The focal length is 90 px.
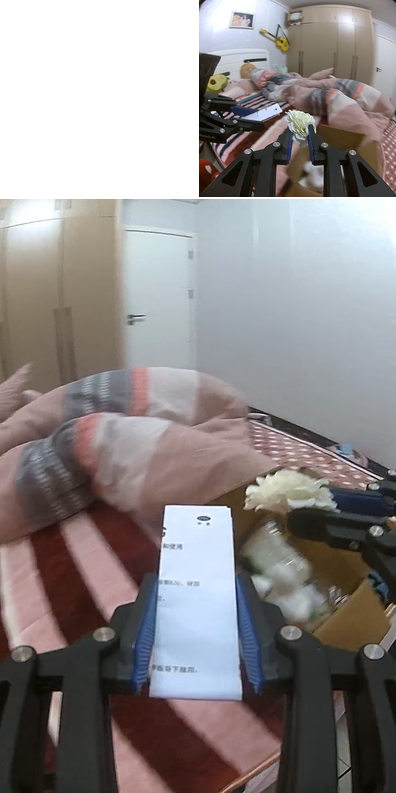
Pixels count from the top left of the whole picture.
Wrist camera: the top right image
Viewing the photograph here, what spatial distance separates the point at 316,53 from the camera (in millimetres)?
1961

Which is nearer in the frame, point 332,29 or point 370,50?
point 370,50

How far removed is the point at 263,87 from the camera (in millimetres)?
946

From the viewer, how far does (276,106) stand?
16.3 centimetres

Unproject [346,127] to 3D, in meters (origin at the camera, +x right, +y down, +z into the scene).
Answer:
(0.200, 0.115, 0.332)

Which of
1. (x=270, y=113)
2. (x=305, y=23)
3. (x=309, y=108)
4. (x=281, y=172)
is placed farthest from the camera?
(x=305, y=23)

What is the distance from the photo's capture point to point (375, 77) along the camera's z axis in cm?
180.9

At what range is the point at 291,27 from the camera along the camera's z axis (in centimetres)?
196.2

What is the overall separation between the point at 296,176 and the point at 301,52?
2366mm

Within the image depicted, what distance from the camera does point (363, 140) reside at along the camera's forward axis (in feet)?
0.60

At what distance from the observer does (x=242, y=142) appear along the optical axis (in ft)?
1.18

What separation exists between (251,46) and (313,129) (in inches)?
71.99

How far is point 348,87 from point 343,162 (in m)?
0.63

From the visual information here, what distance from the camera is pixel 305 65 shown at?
2.20m

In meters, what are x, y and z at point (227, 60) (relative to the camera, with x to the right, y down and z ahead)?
(-0.979, -0.547, 0.962)

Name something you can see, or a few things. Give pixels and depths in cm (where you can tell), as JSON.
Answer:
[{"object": "avocado plush", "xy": [217, 85]}, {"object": "cream fabric flower", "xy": [299, 121], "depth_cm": 11.6}, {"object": "wardrobe", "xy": [329, 50], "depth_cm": 179.1}, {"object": "box", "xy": [338, 136], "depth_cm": 21.6}]

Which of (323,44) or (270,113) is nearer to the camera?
(270,113)

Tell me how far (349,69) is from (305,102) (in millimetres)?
1687
